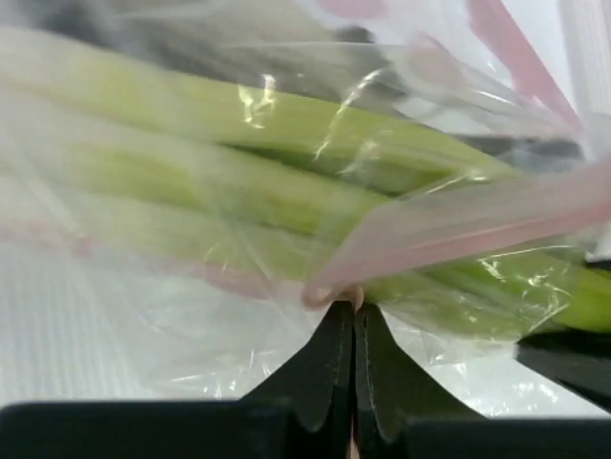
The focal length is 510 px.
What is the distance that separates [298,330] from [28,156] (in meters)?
0.130

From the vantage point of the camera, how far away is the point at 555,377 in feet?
0.446

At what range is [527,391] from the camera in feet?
0.994

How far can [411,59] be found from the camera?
0.280m

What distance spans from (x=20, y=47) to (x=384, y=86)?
0.164 m

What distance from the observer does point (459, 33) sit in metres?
0.299

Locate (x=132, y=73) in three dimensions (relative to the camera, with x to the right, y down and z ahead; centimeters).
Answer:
(-6.9, -6.3, 21.5)

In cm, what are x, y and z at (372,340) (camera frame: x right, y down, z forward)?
(1.4, 2.4, 10.8)

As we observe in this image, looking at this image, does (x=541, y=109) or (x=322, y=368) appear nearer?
(x=322, y=368)

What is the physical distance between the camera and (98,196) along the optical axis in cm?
21.1

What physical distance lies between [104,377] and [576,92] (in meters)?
0.338

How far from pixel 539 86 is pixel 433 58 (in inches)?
3.54

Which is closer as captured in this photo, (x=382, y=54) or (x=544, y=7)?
(x=382, y=54)

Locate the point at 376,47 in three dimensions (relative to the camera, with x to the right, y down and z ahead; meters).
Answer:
(0.038, -0.096, 0.272)

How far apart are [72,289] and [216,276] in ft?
0.185

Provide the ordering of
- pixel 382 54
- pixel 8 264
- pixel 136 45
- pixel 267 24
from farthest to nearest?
pixel 382 54 → pixel 267 24 → pixel 136 45 → pixel 8 264

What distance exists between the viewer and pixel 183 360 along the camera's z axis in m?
0.227

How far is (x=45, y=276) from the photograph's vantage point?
20.7 cm

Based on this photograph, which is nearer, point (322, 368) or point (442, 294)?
point (322, 368)

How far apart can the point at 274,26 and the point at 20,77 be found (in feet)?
0.365

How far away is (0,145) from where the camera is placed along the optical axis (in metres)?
0.200

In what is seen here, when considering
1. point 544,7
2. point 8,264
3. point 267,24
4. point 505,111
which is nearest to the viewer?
point 8,264

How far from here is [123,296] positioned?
0.217 m
